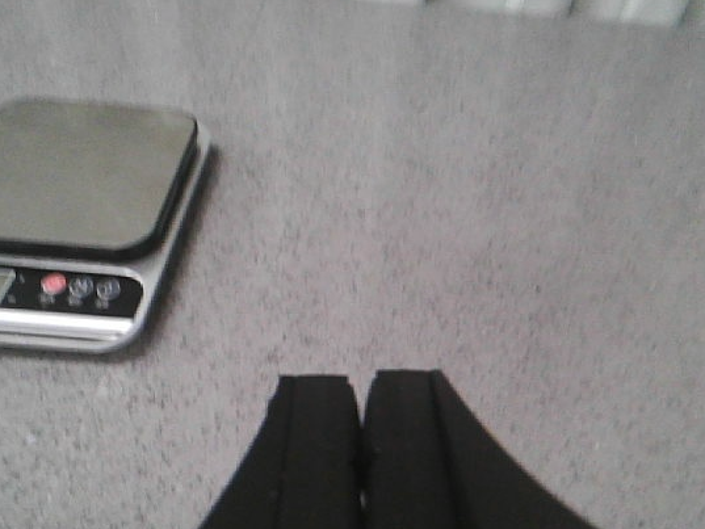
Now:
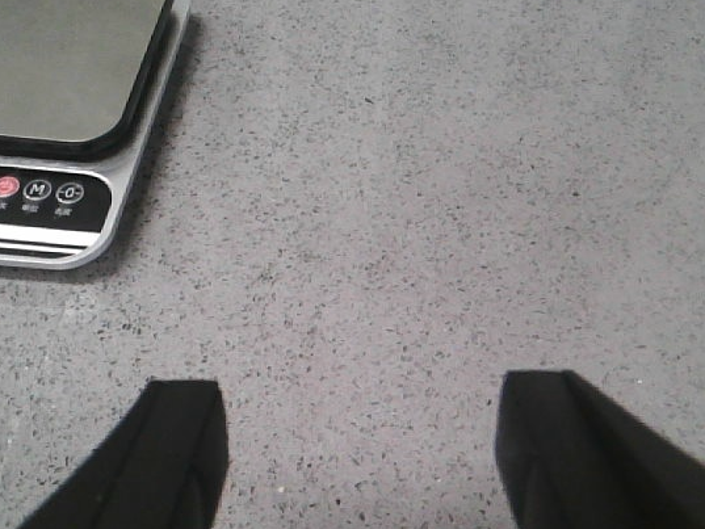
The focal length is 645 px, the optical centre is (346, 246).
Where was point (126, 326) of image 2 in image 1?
[151, 400]
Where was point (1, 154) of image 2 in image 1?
[51, 257]
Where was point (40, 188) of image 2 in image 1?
[83, 285]
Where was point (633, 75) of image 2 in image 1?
[585, 191]
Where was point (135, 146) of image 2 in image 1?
[164, 250]
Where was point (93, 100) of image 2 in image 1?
[131, 213]
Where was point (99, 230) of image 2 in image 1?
[132, 320]
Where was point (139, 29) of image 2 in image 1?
[170, 157]
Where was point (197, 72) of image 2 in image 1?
[215, 191]
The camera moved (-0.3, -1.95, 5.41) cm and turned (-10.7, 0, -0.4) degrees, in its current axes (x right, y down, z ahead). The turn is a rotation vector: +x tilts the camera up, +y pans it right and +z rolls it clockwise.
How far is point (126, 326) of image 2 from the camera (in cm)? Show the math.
Same point in image 1: (151, 400)
Lens distortion: small
Corrected for the turn = (151, 400) rotated by (10.7, 0, 0.4) degrees = (155, 275)
Parallax in y = 275 − 326 = -51 px
Pixels from centre = 275 − 246 = 29 px
Depth = (focal length × move down − pixels from centre × move ahead) ÷ parallax = (645 × (-1.95) − 29 × 5.41) ÷ (-51) = (-1257.75 − 156.89) ÷ (-51) = -1414.64 ÷ (-51) = 27.7 cm
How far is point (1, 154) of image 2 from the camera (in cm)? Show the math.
Same point in image 1: (51, 257)
Lens distortion: small
Corrected for the turn = (51, 257) rotated by (10.7, 0, 0.4) degrees = (47, 133)
Parallax in x = 47 − 1 = 46 px
Pixels from centre = 47 − 346 = -299 px
Depth = (focal length × move right − pixels from centre × move ahead) ÷ parallax = (645 × (-0.3) − (-299) × 5.41) ÷ 46 = (-193.5 − (-1617.59)) ÷ 46 = 1424.09 ÷ 46 = 31.0 cm
